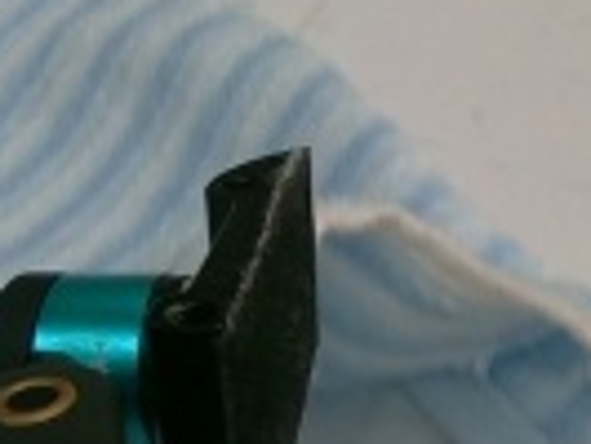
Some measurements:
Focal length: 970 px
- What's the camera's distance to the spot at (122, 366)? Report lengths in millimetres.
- 79 millimetres
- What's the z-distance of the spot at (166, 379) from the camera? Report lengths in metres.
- 0.075 metres
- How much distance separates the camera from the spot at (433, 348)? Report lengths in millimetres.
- 178 millimetres
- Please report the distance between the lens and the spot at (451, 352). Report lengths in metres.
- 0.180 metres
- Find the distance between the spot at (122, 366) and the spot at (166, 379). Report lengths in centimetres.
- 0.6 centimetres
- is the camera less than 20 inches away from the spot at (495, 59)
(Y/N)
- Y
